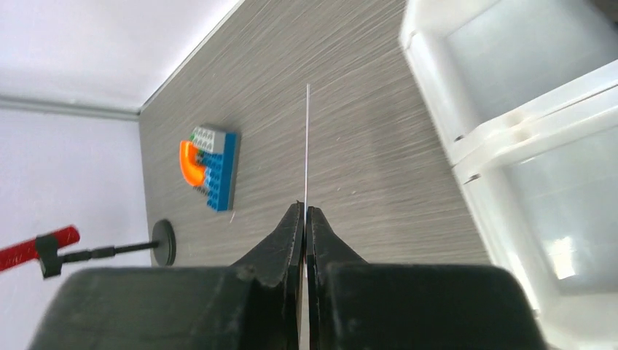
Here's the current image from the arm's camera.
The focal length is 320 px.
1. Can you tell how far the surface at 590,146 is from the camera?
Approx. 207mm.
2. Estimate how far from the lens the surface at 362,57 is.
Approx. 336mm.
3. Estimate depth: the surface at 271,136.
Approx. 449mm.
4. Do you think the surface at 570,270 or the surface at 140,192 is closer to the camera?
The surface at 570,270.
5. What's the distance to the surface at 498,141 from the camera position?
Approx. 180mm.
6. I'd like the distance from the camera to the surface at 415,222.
Approx. 299mm.
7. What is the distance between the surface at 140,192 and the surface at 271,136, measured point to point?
Approx. 608mm.
